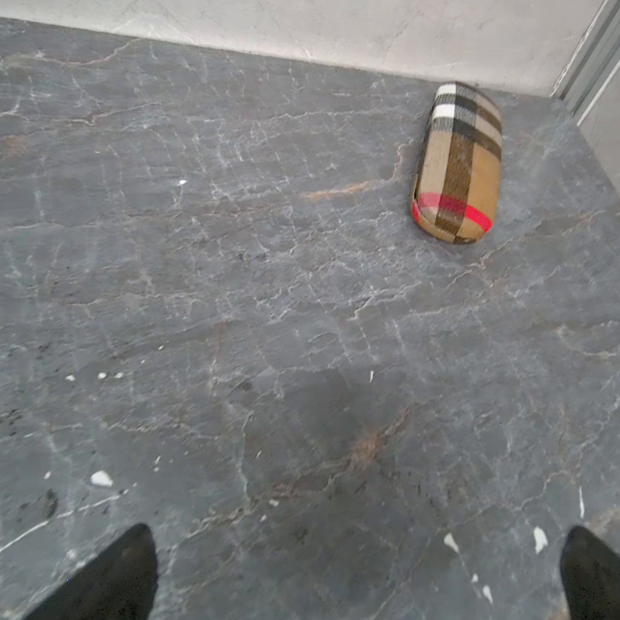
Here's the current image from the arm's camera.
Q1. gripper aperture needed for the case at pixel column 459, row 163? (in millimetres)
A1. 63 millimetres

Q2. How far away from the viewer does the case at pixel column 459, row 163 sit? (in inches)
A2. 11.5 inches

